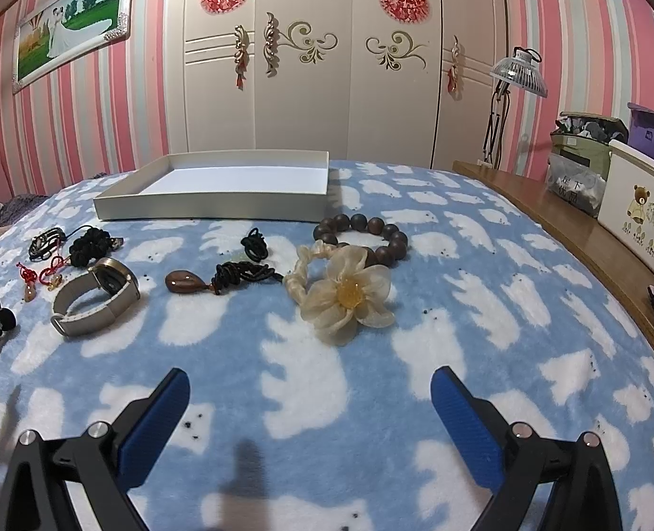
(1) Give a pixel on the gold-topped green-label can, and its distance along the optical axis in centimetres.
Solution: I can't spot any gold-topped green-label can.
(2) What's the depth of the cream wardrobe at <308, 91> in this frame? Round it.
Solution: 107 cm
(3) Find the depth of the brown pendant. Round it.
Solution: 21 cm
